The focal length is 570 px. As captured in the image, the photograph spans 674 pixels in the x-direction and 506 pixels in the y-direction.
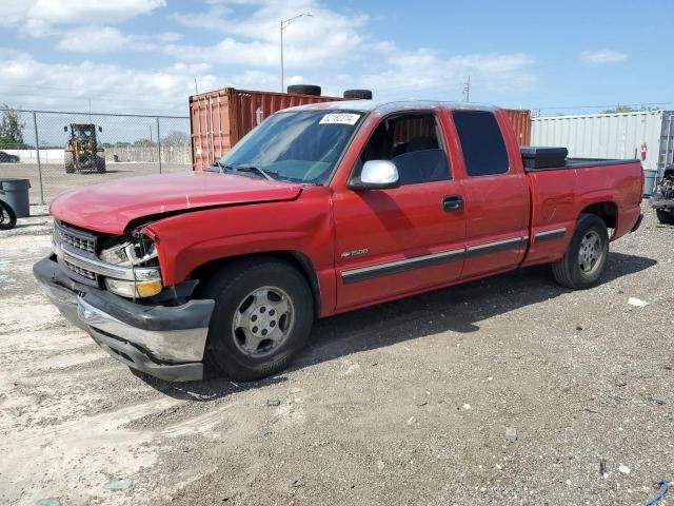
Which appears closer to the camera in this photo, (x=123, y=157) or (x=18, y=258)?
(x=18, y=258)

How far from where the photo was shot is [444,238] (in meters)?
4.69

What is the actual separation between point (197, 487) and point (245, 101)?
10.5 m

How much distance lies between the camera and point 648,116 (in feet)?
56.6

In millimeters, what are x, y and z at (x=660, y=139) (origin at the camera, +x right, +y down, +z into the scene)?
(9739, -3405, 17016)

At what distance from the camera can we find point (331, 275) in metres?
4.07

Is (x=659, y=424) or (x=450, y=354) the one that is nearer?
(x=659, y=424)

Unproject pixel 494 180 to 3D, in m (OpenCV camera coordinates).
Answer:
(1.39, -0.64, 4.99)

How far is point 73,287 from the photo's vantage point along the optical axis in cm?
379

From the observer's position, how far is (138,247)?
11.0 feet

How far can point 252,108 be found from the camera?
1242 centimetres

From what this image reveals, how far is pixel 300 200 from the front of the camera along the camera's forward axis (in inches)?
152

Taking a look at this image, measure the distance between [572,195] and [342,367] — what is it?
315cm

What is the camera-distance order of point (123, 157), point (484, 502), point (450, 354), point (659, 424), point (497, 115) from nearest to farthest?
point (484, 502), point (659, 424), point (450, 354), point (497, 115), point (123, 157)

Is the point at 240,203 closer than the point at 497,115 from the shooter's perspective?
Yes

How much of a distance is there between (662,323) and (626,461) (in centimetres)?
260

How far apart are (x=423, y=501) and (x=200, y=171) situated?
3.30m

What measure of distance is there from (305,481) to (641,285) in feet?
16.8

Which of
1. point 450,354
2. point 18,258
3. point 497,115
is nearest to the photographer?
point 450,354

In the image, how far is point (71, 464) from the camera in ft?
9.82

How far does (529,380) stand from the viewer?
3.99 meters

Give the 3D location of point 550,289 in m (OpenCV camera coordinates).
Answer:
(2.37, 0.40, 6.28)

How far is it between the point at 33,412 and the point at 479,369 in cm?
301
